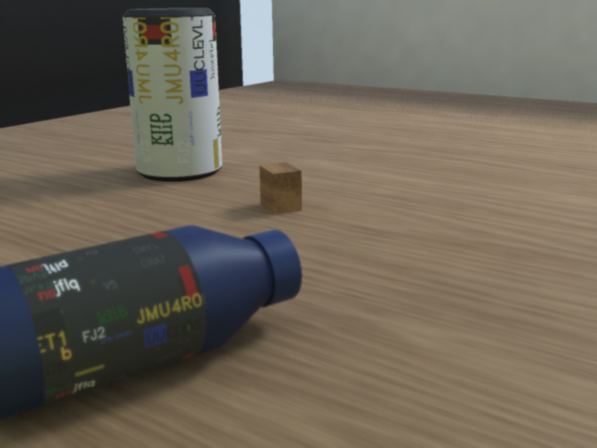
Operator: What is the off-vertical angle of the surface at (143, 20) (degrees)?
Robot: 3
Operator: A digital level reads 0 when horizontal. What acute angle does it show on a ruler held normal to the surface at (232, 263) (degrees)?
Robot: 34
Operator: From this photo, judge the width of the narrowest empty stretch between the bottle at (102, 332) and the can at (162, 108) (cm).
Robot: 22.4
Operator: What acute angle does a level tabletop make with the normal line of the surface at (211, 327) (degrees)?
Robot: 13
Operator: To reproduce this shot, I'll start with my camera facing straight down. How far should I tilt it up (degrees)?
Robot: 72
